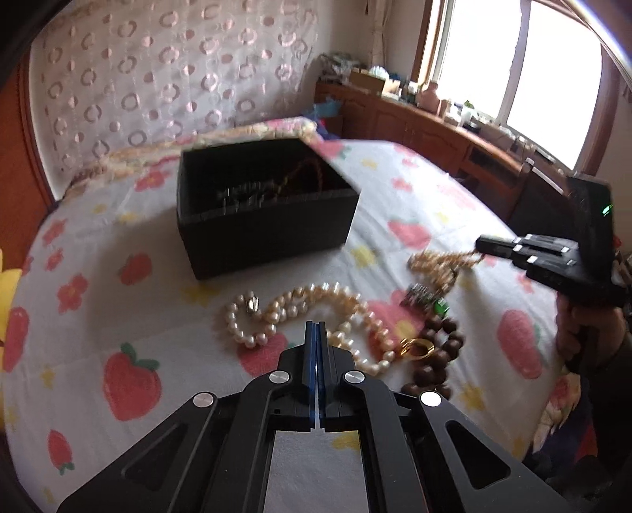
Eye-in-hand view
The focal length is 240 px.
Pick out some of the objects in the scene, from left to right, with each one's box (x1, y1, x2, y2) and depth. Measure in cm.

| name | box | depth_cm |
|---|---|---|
| black box | [177, 139, 359, 280] | 16.6 |
| white pearl necklace | [226, 282, 399, 376] | 16.2 |
| brown wooden cabinet | [315, 82, 523, 219] | 104.9 |
| cardboard box | [349, 69, 400, 94] | 140.1 |
| gold ring | [399, 338, 435, 361] | 14.8 |
| brown bead necklace | [400, 250, 484, 399] | 15.6 |
| brown bead bracelet | [401, 315, 465, 399] | 12.8 |
| cardboard box | [478, 123, 515, 152] | 106.9 |

